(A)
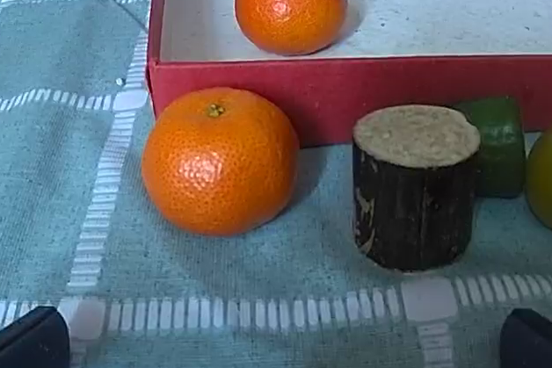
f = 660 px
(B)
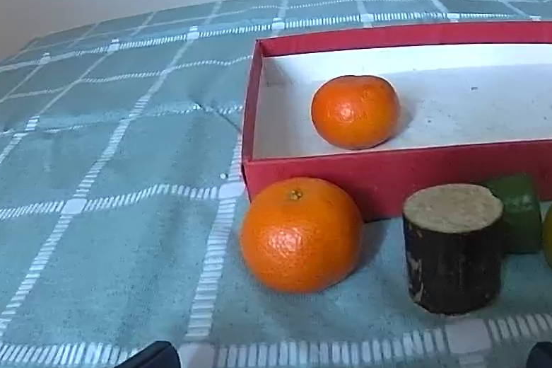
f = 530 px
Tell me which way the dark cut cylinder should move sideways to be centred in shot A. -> left
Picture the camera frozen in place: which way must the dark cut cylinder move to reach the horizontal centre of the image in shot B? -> left
